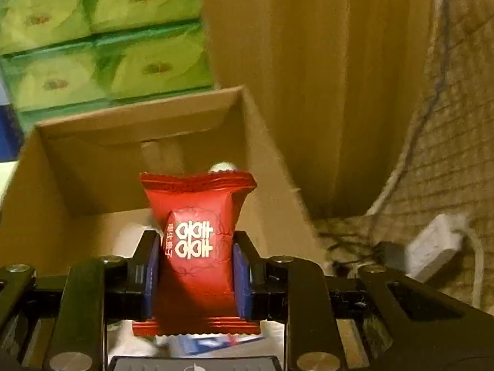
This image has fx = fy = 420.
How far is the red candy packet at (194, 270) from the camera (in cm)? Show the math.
True span ≈ 5.3 cm
Endpoints: (193, 175), (196, 333)
Span in pixels = √((196 − 193)² + (333 − 175)²) = 158 px
Distance = focal length × true span / span in pixels = 420 × 5.3 / 158 = 14.1 cm
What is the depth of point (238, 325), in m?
0.121
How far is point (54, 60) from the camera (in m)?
0.493
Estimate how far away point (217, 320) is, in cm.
12.3
